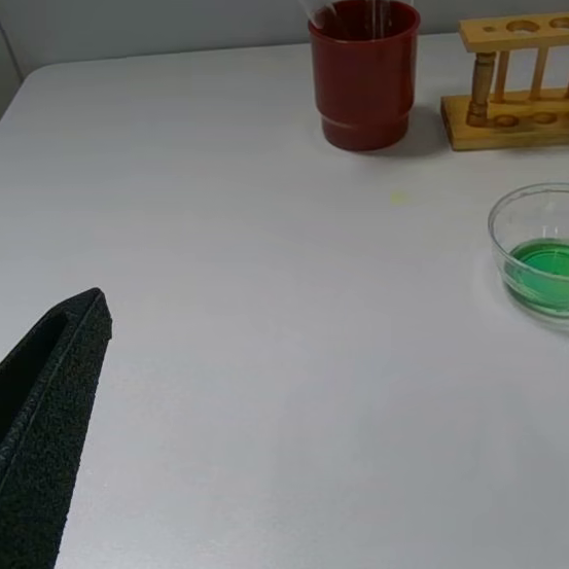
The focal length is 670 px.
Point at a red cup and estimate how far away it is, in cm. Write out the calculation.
Pixel: (362, 63)
Endpoints: (314, 74), (413, 74)
Apparent size = 413 - 314 = 99 px
True size: about 7.2 cm
Distance = focal length * true size / apparent size = 670 * 7.2 / 99 = 48.7 cm
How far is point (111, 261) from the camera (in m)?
0.445
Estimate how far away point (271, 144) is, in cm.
52.4
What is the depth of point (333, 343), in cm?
38.0
